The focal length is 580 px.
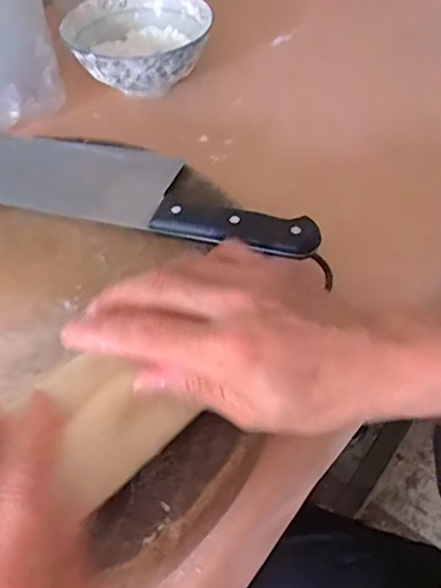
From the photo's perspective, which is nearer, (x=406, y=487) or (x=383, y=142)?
(x=406, y=487)

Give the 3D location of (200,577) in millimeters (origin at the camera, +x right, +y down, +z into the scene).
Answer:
(-9, 142, 304)

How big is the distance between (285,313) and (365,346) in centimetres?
3.9

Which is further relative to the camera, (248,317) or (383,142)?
(383,142)

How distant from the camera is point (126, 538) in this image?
277 mm

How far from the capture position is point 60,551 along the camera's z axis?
22.1 cm

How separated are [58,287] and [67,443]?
141mm

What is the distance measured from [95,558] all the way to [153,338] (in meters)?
0.103

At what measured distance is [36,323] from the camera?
0.359 metres

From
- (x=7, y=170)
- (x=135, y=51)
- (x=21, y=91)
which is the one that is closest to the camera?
(x=7, y=170)

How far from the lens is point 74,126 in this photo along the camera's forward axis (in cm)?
54.6

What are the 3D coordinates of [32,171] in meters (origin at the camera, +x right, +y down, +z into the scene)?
(-0.142, -0.093, 0.441)

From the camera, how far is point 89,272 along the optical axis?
1.248 feet

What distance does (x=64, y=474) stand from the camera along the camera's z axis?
25.4 centimetres

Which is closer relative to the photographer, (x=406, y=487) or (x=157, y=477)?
(x=157, y=477)

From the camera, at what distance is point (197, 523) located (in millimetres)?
285

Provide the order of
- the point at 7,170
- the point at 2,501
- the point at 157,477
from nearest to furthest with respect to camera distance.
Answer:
1. the point at 2,501
2. the point at 157,477
3. the point at 7,170

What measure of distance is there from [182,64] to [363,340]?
385mm

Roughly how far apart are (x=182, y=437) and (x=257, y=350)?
84 mm

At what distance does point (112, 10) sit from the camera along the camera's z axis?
609 millimetres

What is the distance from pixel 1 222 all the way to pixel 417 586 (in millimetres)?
437

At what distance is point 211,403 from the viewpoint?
266 millimetres

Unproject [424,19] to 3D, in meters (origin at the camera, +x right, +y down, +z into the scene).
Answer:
(0.285, -0.383, 0.771)
